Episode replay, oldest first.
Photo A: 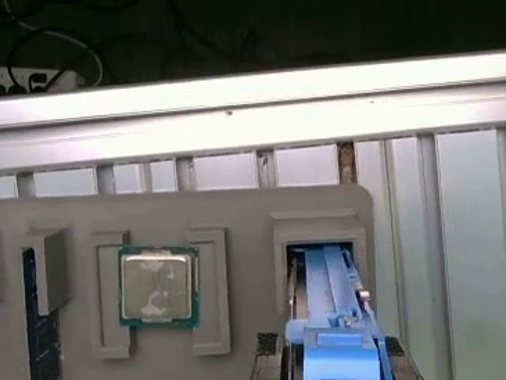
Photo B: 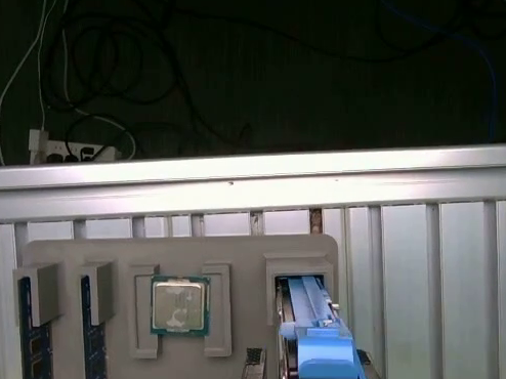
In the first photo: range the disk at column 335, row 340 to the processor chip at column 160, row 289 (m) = 0.15
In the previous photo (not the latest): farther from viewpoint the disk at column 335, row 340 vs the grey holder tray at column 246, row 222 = grey holder tray
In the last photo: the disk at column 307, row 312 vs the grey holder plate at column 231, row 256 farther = grey holder plate
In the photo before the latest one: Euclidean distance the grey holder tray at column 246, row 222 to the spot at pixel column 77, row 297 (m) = 0.09
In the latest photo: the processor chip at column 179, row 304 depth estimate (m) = 0.26
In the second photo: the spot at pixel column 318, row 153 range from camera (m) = 0.27
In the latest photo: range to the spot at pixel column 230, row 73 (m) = 1.12
